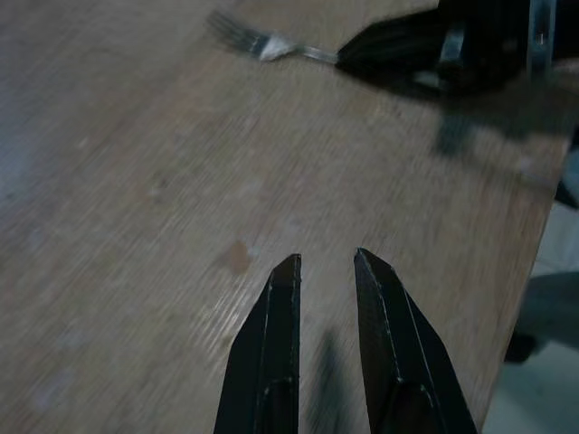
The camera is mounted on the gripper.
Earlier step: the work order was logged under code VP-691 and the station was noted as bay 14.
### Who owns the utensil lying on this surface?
I can't tell who owns it from the photo.

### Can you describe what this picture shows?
A dim, slightly blurry view of a worn brownish surface with a fork near the top, a dark mechanical-looking object at the upper right, and two dark gripper fingers at the bottom.

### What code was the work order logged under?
VP-691

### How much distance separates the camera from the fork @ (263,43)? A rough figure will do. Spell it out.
two hundred forty-nine millimetres

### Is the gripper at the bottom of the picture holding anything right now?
No, its two dark fingers are open with nothing between them.

